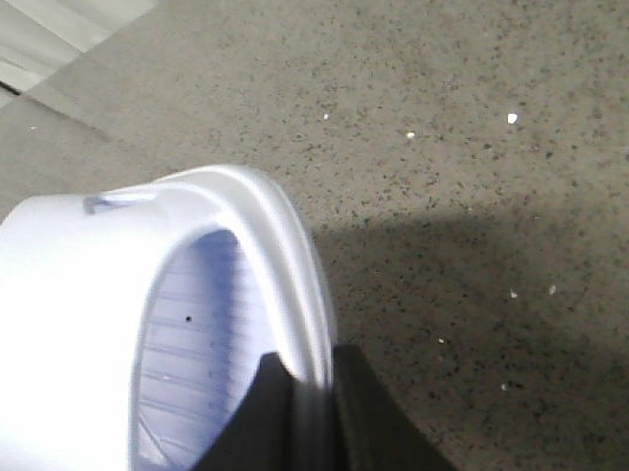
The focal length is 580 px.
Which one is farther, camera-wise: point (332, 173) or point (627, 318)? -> point (332, 173)
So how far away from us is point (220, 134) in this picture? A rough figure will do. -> 45 centimetres
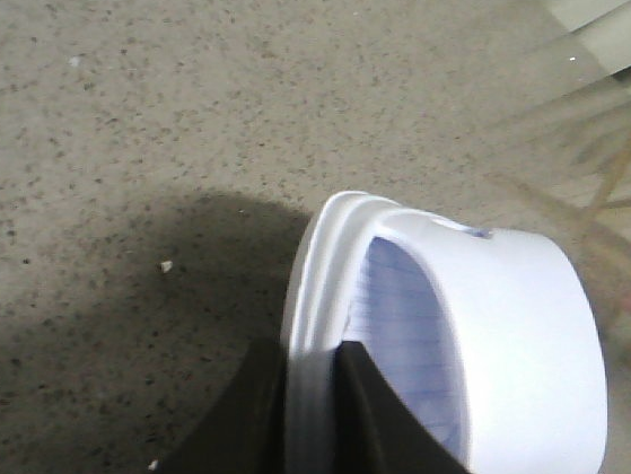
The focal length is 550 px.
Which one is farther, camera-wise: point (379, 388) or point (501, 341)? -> point (501, 341)
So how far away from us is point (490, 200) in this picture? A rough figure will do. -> 41 centimetres
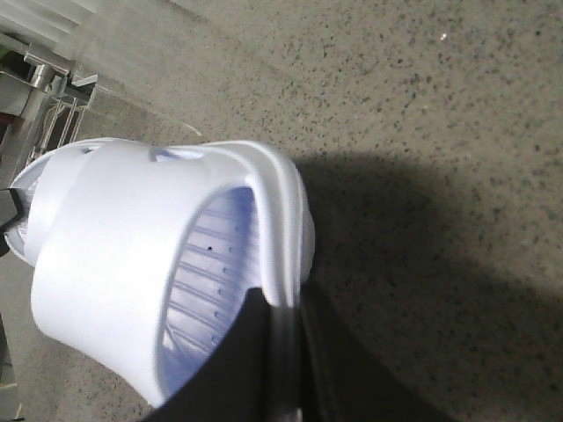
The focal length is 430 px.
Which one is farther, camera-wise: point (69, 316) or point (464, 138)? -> point (464, 138)
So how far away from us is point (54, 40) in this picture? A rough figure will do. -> 115 centimetres
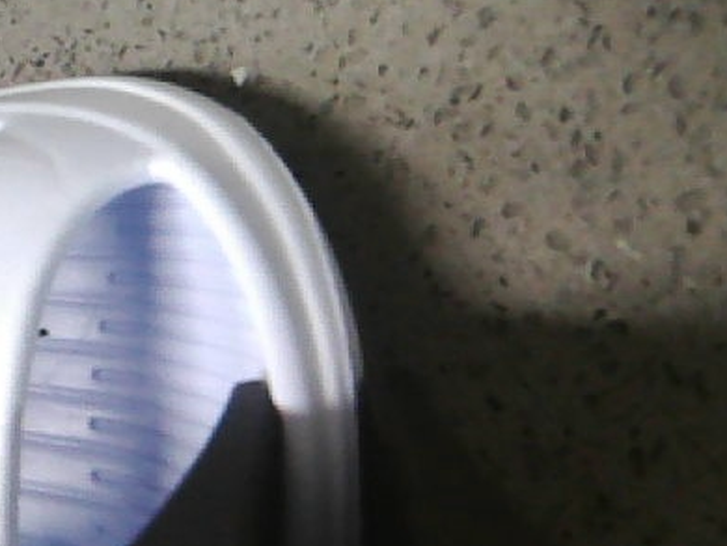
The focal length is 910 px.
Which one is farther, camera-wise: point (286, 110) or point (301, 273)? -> point (286, 110)
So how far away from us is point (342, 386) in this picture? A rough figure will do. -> 11 centimetres
